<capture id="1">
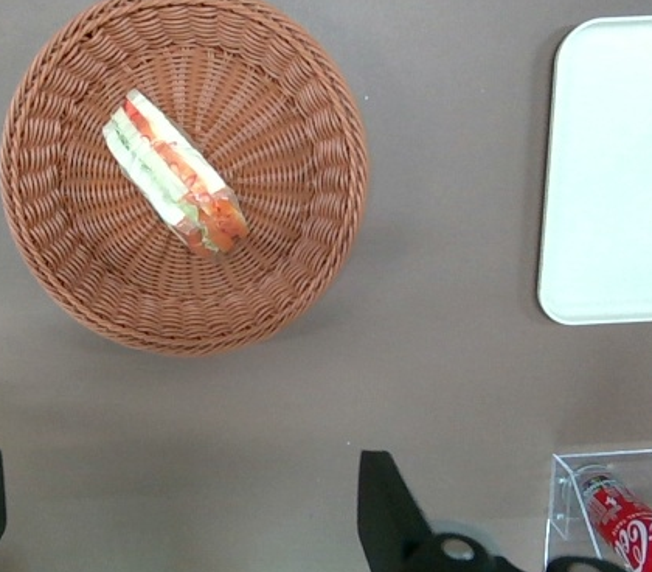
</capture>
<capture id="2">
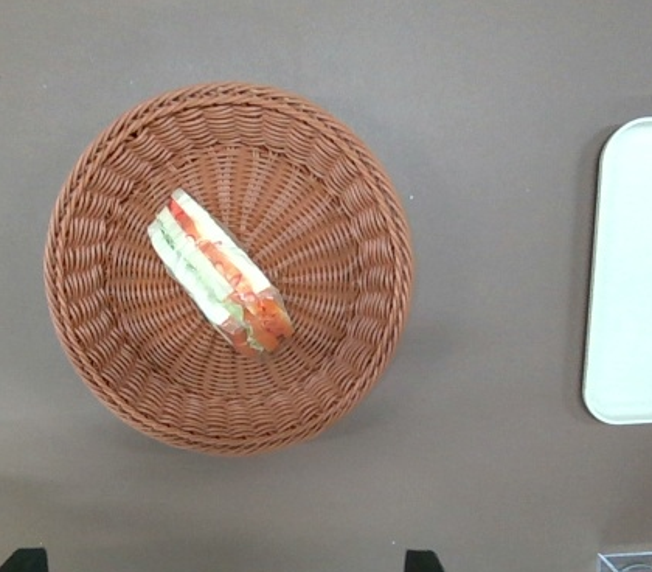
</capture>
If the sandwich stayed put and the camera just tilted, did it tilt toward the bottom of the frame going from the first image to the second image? no
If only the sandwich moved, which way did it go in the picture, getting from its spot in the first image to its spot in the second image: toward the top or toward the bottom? toward the bottom
